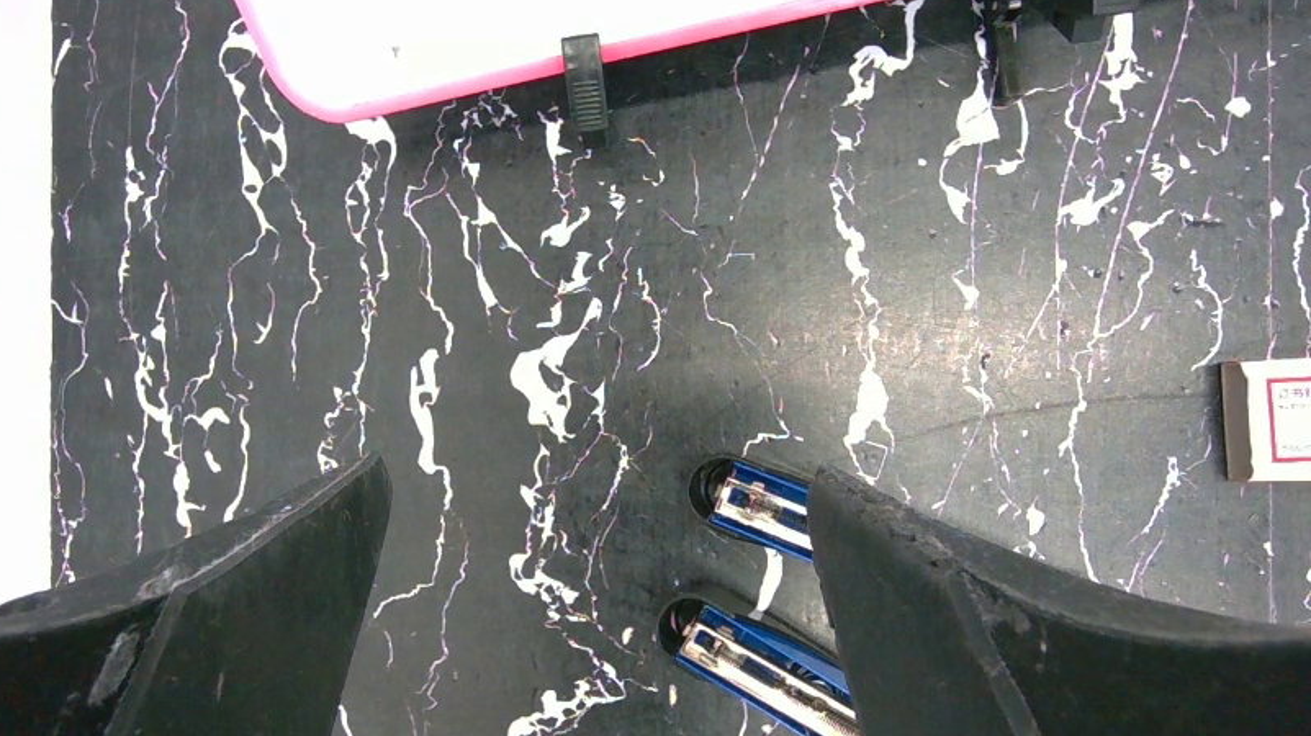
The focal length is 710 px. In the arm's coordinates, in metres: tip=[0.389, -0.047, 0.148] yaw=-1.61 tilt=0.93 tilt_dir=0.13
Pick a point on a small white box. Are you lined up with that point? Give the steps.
Small white box: pixel (1265, 386)
Going straight down, the gripper lands at: (672, 447)
Offset right in the picture ≈ 0.191 m
Offset up in the picture ≈ 0.022 m
Picture right, in the arm's axes = (cos(yaw), sin(yaw)) = (cos(-1.61), sin(-1.61)) = (-0.039, -0.999)
Picture up, in the arm's axes = (-sin(yaw), cos(yaw)) = (0.999, -0.039)
Move = offset right * picture right + offset up * picture up = 0.191 * (-0.039, -0.999) + 0.022 * (0.999, -0.039) = (0.015, -0.192) m
Target = tip + move = (0.389, -0.047) + (0.015, -0.192) = (0.404, -0.239) m
Length of the move = sqrt(0.015^2 + (-0.192)^2) = 0.193 m
Lined up (within 0.02 m)? 0.193 >= 0.02, so no
